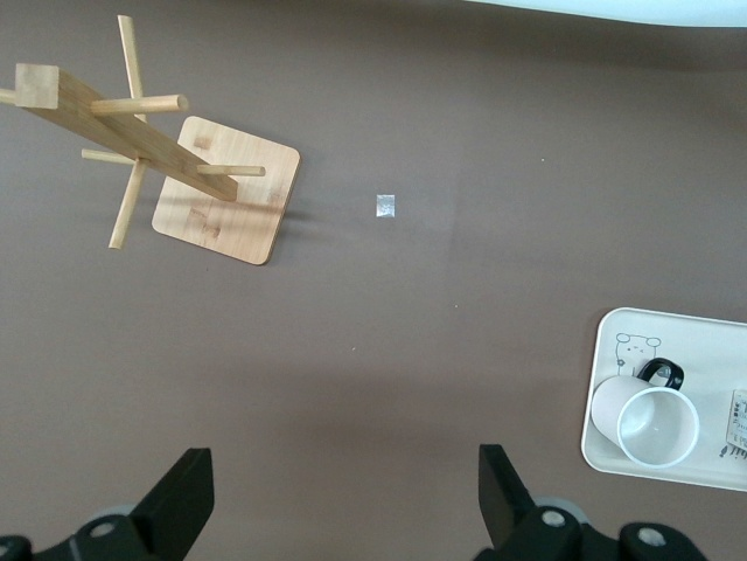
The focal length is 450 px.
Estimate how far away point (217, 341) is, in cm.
60.7
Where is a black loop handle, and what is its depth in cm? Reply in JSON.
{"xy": [655, 365], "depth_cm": 57.0}
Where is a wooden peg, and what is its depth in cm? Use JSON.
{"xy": [141, 164], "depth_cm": 37.9}
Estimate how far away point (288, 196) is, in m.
0.598
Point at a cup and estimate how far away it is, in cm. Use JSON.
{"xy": [649, 420], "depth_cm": 58.3}
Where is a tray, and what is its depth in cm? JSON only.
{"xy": [709, 347], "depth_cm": 59.9}
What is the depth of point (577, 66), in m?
0.599
